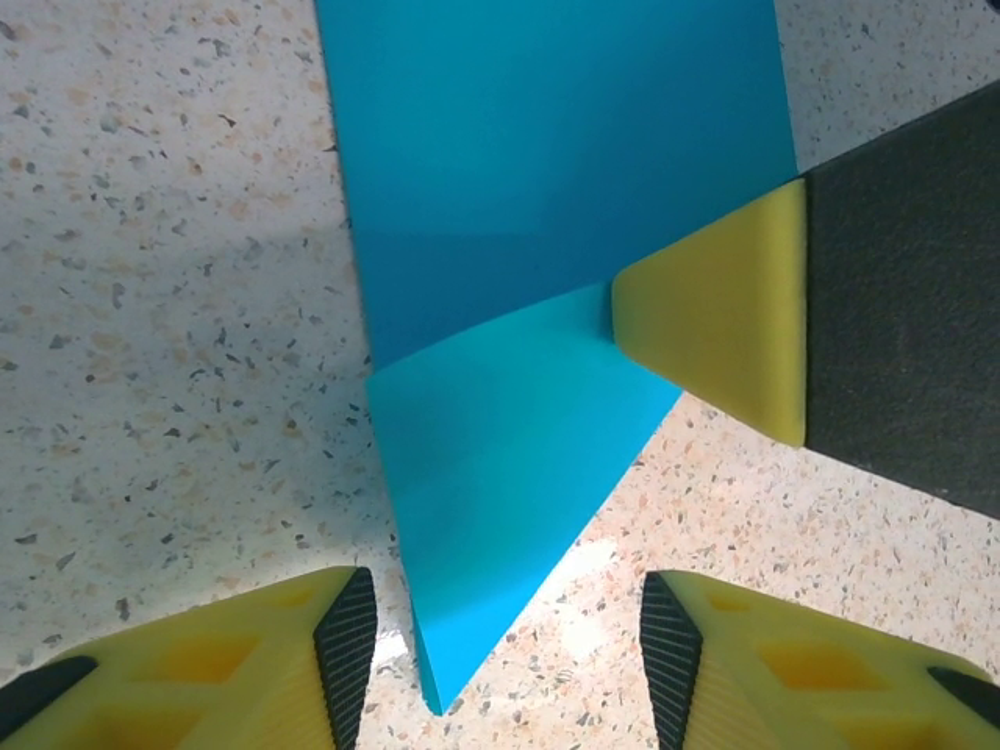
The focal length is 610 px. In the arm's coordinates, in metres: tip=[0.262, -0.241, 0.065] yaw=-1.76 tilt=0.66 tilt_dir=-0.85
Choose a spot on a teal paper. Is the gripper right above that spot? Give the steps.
Teal paper: at (511, 425)
Spot straight below the gripper: (441, 550)
Offset right in the image ≈ 0.010 m
Offset up in the image ≈ 0.025 m
Image right, in the arm's axes = (cos(yaw), sin(yaw)) = (cos(-1.76), sin(-1.76)) = (-0.188, -0.982)
Image up, in the arm's axes = (-sin(yaw), cos(yaw)) = (0.982, -0.188)
Move = offset right * image right + offset up * image up = 0.010 * (-0.188, -0.982) + 0.025 * (0.982, -0.188) = (0.023, -0.015) m
Goal = tip + move = (0.262, -0.241) + (0.023, -0.015) = (0.285, -0.256) m
Length of the move = sqrt(0.023^2 + (-0.015)^2) = 0.027 m
Lined up (within 0.02 m)? 0.027 >= 0.02, so no
